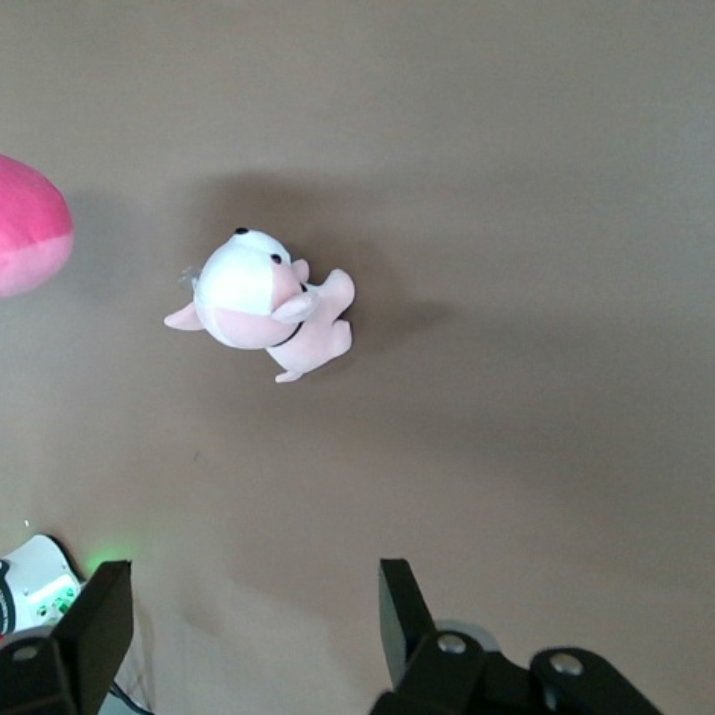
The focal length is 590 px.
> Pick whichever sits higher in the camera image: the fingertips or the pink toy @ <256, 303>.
The pink toy @ <256, 303>.
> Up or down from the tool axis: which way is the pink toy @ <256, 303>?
Up.
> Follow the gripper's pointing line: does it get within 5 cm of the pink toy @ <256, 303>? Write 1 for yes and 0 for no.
0
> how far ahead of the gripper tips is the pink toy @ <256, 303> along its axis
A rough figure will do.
38 cm.
